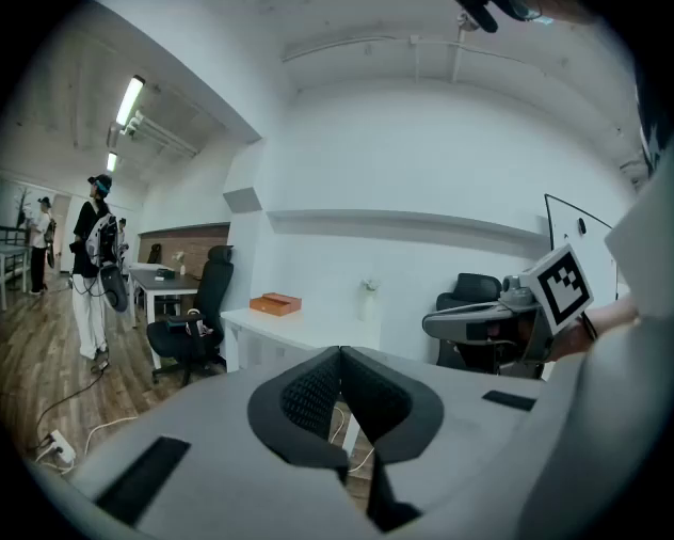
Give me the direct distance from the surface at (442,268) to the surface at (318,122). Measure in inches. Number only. 66.7
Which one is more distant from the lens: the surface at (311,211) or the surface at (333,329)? surface at (311,211)
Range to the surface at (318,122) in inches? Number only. 48.0
